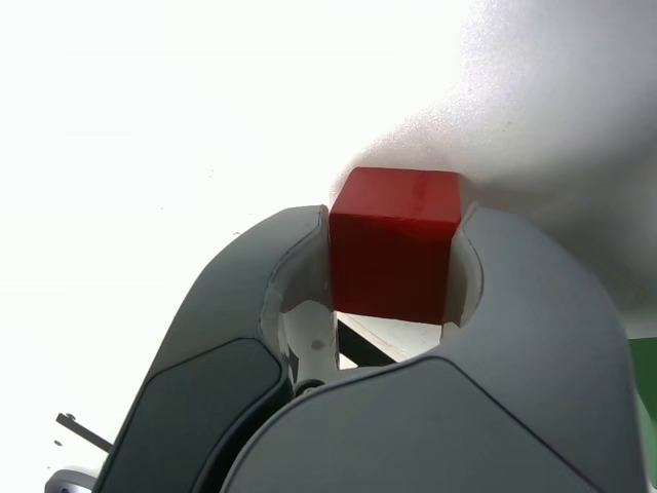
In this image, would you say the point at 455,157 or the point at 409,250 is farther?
the point at 455,157

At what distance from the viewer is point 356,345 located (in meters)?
0.207

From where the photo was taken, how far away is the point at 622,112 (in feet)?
0.411

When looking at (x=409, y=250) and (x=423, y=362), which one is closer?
(x=423, y=362)

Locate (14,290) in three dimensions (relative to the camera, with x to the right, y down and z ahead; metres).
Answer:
(-0.204, 0.028, 0.261)

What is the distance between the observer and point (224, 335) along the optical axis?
7.7 cm

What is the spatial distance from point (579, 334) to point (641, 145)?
99 mm

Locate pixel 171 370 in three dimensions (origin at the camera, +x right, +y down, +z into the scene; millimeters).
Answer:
(-27, 22, 71)

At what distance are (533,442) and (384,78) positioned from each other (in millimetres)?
120

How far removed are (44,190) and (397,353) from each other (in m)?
0.201

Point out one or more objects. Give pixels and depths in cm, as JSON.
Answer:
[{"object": "red cube", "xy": [396, 243], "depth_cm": 11.6}]

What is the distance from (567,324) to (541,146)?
0.295 feet

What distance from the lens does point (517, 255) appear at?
84mm

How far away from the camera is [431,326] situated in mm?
188

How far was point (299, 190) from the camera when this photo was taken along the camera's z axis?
0.169 m

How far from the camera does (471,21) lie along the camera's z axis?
0.123 meters

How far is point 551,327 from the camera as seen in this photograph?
6.7 cm

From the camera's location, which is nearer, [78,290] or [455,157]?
[455,157]
